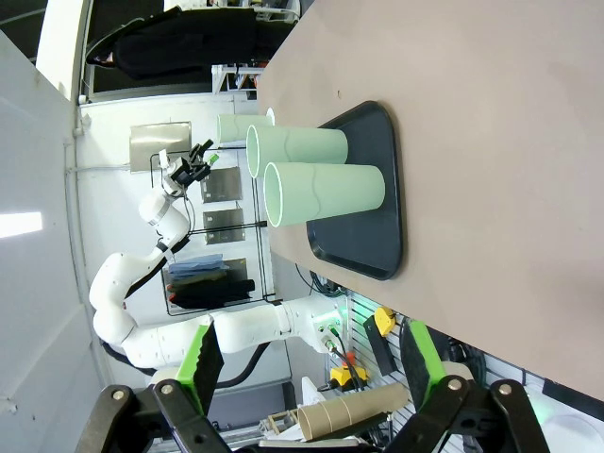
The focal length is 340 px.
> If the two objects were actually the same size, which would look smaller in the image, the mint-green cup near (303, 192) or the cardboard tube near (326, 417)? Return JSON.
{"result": "the cardboard tube"}
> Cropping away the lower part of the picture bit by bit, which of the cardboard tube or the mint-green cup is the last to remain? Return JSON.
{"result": "the mint-green cup"}
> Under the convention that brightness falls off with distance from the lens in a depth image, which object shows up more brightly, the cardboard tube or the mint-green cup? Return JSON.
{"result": "the mint-green cup"}
